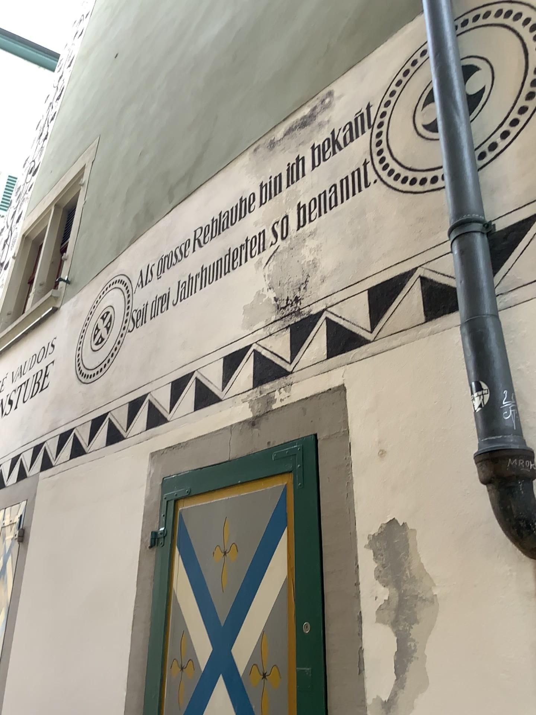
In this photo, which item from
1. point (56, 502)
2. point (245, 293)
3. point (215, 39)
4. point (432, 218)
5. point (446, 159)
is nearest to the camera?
point (446, 159)

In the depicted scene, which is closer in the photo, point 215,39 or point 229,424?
point 229,424

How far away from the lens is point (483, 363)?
4.93 ft

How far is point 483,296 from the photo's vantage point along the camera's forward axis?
1.58 metres

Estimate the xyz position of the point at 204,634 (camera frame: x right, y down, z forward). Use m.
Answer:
(-0.23, 1.04, 2.19)

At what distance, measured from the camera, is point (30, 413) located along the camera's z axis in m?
4.41

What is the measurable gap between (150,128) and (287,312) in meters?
2.67

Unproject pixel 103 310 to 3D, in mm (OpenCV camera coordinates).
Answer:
(-1053, -258, 3834)

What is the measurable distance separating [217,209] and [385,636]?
83.7 inches

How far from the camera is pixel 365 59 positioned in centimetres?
250

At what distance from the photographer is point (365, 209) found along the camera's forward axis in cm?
221

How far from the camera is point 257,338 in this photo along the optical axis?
2.48m

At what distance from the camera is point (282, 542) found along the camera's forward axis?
2.03 metres

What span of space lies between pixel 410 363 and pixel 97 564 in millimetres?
1925

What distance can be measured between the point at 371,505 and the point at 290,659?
555mm

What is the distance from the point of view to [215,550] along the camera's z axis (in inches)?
90.0

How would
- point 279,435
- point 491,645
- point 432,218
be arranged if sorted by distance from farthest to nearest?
point 279,435 → point 432,218 → point 491,645

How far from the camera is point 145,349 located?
320 centimetres

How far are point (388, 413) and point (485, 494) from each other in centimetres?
41

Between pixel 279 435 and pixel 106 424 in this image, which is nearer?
pixel 279 435

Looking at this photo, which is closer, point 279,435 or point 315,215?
point 279,435

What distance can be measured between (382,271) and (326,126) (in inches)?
34.3

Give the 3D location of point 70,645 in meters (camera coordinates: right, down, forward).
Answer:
(-0.95, 1.42, 2.86)
